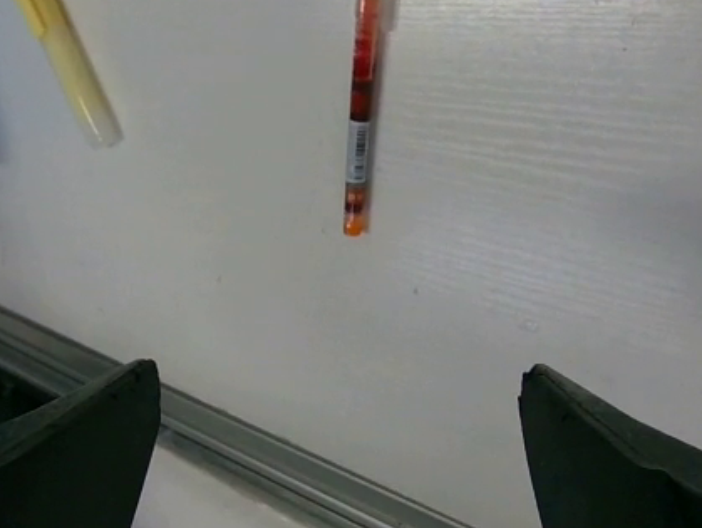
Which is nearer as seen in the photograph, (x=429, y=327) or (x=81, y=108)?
(x=429, y=327)

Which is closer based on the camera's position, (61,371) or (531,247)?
(531,247)

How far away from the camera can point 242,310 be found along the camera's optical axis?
0.415 metres

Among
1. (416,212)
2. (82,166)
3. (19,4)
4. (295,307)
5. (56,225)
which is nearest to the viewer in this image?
(416,212)

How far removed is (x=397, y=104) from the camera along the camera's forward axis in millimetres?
294

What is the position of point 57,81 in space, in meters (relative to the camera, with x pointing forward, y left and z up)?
(0.447, 0.196, 0.122)

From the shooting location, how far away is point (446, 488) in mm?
361

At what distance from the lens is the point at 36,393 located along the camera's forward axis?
0.646 metres

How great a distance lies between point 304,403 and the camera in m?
0.410

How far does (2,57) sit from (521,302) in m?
0.411

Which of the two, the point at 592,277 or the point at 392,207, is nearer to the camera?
the point at 592,277

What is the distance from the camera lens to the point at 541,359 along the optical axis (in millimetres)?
295

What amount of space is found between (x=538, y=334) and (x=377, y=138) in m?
0.115

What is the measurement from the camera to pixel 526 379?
144 mm

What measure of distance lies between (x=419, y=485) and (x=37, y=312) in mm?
404

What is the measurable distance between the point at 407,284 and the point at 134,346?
10.96 inches

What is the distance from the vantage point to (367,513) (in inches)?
16.27

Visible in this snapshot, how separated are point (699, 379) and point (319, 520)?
0.926 feet

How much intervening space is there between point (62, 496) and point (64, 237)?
1.505 ft

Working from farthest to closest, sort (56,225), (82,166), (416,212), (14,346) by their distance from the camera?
(14,346)
(56,225)
(82,166)
(416,212)

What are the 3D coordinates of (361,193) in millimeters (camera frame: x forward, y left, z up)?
(317, -5, 33)

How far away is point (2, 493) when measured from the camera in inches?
3.36

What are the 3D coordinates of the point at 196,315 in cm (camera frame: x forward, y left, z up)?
(44.8, 10.4, -3.6)
